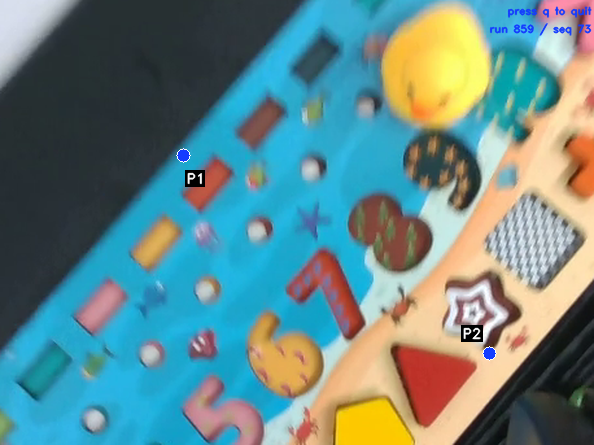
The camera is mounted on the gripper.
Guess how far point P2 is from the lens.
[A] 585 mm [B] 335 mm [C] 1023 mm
[B]
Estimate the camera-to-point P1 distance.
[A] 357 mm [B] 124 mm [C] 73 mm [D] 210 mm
[A]
